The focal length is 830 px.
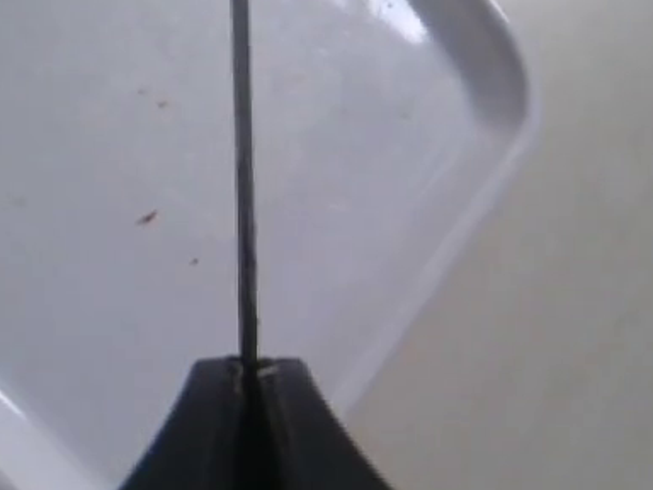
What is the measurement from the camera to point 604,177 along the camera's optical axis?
0.961ft

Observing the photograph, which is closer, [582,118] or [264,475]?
[264,475]

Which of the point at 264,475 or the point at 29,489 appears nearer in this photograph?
the point at 264,475

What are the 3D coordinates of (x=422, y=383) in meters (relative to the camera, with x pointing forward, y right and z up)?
(0.239, 0.026, -0.038)

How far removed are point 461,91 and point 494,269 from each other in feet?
0.18

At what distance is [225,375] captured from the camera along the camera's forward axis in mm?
109

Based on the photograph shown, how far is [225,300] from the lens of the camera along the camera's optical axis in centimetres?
20.6

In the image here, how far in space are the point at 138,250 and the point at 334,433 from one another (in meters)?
0.11

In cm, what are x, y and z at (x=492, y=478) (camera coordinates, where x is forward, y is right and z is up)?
(24.9, 4.6, -6.6)

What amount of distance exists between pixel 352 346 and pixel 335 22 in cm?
9.0

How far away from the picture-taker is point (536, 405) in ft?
0.86

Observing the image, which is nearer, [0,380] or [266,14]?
[0,380]

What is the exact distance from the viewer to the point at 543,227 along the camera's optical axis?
0.27 metres

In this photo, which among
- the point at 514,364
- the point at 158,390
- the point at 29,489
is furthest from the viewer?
the point at 514,364

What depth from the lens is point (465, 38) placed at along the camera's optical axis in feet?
0.85

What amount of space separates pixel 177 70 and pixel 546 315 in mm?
139

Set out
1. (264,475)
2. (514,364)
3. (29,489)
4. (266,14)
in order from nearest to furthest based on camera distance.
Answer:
(264,475)
(29,489)
(266,14)
(514,364)

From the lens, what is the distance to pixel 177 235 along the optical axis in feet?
0.66

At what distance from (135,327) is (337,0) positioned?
0.360ft

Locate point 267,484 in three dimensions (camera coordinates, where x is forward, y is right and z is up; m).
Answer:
(0.096, -0.007, -0.027)

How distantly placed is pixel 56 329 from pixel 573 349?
16.5cm

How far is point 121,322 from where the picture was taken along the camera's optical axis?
0.624 ft

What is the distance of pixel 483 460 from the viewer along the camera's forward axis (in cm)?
24.8
